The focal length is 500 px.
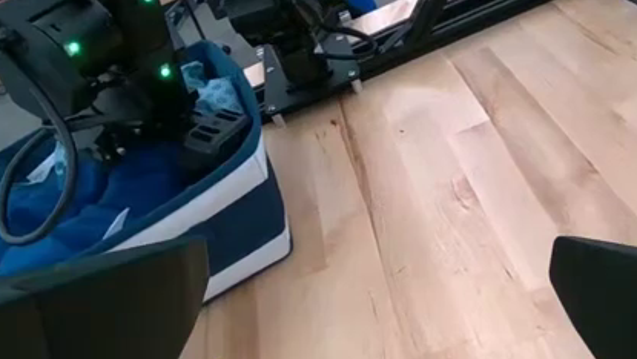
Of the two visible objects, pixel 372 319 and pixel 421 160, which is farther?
pixel 421 160

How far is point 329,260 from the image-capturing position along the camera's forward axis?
1.431 feet

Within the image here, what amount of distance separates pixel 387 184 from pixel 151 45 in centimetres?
23.9

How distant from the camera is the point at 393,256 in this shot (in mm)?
407

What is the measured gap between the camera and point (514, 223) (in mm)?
380

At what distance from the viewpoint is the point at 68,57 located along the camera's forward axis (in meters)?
0.320

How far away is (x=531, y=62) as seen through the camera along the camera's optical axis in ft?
1.691

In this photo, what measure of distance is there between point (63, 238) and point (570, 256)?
0.358 metres

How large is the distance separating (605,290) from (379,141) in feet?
1.438

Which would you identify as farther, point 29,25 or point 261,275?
point 261,275

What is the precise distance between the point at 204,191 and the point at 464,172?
22.8 cm

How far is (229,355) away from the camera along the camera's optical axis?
0.407 m

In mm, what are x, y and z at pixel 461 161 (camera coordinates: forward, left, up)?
(454, -132, 16)

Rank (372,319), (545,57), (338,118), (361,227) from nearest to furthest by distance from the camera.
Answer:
(372,319) → (361,227) → (545,57) → (338,118)

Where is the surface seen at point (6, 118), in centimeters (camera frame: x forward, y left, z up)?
(360.2, 221.3, 43.2)

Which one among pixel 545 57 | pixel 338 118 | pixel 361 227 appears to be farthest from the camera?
pixel 338 118

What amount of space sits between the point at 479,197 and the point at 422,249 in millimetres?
67

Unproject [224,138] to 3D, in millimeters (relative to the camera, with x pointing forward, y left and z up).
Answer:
(400, 74, 32)

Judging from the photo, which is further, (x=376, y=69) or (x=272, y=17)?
(x=376, y=69)

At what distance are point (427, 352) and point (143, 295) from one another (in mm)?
287

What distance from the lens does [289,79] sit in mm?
635

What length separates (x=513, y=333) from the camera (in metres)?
0.319

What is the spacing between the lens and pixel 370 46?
24.93 inches
